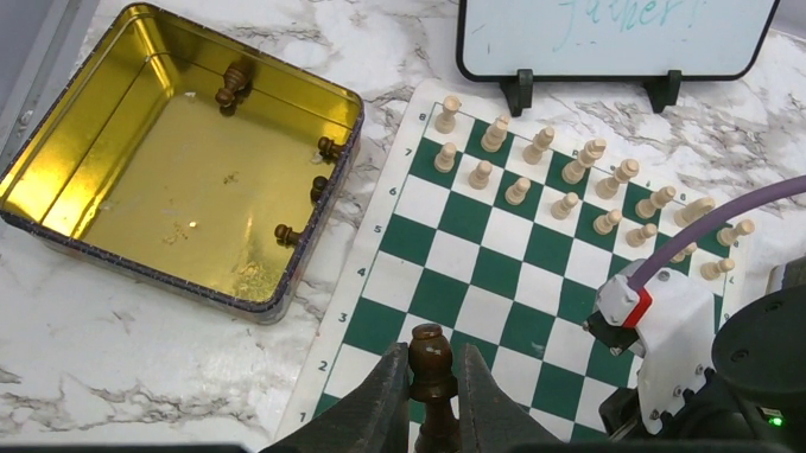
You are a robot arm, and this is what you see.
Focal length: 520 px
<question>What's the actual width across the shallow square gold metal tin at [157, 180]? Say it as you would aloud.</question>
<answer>Seven inches.</answer>
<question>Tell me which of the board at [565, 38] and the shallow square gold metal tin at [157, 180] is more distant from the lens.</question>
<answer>The board.</answer>
